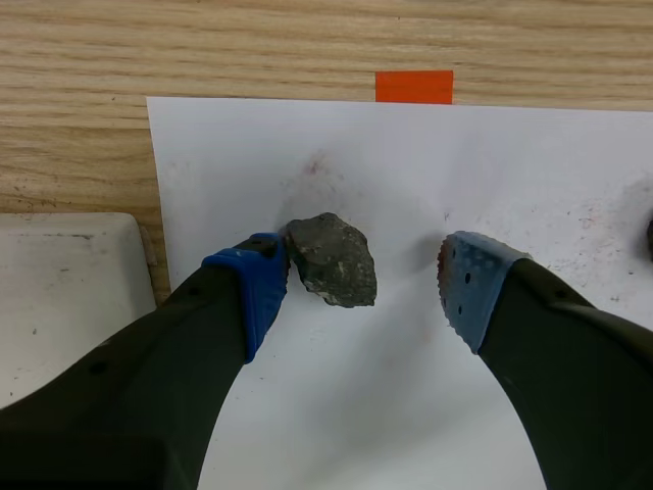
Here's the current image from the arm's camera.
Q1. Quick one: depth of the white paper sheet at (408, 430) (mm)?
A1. 150

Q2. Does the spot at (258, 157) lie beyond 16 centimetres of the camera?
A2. No

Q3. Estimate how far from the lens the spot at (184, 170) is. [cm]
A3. 10.8

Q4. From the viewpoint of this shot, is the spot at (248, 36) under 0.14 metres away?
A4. Yes

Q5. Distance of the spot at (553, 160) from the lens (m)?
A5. 0.111

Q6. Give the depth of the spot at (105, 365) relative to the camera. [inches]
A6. 2.8

